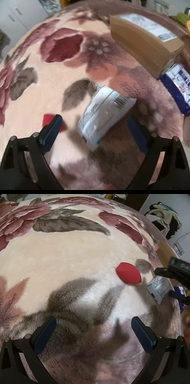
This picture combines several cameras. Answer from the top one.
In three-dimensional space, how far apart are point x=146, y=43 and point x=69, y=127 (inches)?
Close to 8 in.

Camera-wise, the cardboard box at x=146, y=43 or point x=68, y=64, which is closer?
The cardboard box at x=146, y=43 is closer to the camera.

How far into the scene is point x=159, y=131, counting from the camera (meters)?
Point x=159, y=131 sits about 0.12 m away.

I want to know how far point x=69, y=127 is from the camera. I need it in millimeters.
It's about 165 mm away.

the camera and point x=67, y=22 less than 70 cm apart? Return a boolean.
true

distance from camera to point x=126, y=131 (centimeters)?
Somewhere near 13 cm.

